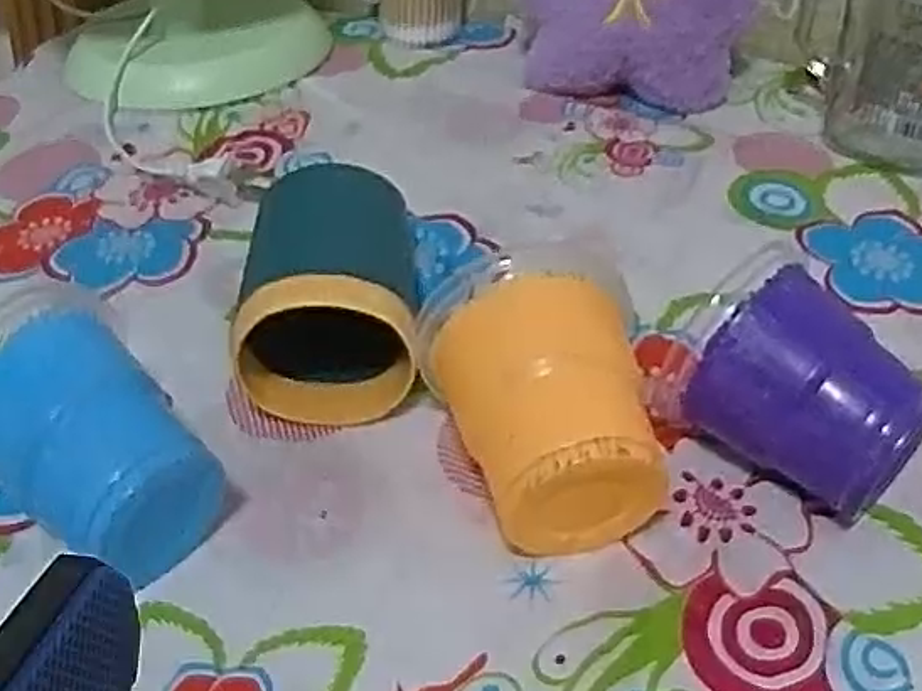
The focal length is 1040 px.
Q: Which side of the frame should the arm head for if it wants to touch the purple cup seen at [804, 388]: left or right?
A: Right.
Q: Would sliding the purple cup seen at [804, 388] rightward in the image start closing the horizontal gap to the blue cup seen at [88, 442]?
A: No.
